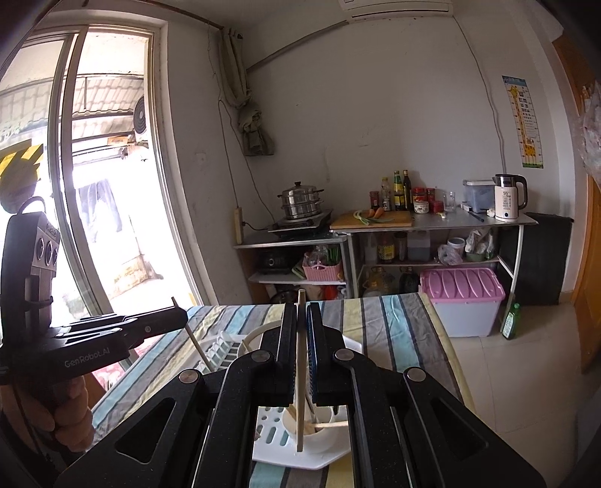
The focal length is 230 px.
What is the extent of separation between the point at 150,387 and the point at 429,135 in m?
1.777

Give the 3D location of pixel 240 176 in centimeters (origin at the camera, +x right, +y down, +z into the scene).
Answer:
(-40.5, -52.2, 151.9)

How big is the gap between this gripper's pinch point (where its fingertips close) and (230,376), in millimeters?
68

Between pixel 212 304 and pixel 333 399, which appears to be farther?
pixel 212 304

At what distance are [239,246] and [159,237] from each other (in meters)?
1.843

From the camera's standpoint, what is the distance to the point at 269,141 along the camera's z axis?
1.602 m

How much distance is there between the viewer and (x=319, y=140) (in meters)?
1.501

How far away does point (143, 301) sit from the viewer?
2484mm

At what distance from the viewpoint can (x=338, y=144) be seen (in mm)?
1458

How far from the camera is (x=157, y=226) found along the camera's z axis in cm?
256.9

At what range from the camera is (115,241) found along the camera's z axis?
224.3cm

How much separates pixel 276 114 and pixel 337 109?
1.532 ft

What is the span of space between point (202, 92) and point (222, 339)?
1445 mm

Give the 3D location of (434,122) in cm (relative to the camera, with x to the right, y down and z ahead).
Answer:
(87.9, -83.9, 113.6)

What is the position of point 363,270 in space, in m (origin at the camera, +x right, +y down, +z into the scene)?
(0.421, 0.118, 1.468)

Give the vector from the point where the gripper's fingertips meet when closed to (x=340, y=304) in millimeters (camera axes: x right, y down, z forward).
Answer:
(110, 102, 462)

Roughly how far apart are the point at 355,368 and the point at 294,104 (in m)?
1.784

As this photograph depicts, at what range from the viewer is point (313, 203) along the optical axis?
1.394 m

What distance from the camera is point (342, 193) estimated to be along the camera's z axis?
1564 millimetres

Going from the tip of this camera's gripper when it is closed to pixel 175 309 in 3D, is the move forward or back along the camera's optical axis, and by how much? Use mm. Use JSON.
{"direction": "forward", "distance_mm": 35}

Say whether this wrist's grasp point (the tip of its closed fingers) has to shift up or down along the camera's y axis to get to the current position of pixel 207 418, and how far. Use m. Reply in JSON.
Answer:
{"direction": "down", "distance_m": 0.019}

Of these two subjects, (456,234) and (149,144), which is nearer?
(149,144)

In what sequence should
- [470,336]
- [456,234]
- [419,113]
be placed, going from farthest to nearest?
1. [456,234]
2. [419,113]
3. [470,336]

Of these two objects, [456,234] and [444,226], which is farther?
[456,234]

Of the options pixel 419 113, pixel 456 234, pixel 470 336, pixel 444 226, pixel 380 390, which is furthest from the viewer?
pixel 456 234

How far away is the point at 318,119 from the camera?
4.731ft

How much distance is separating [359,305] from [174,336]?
524 mm
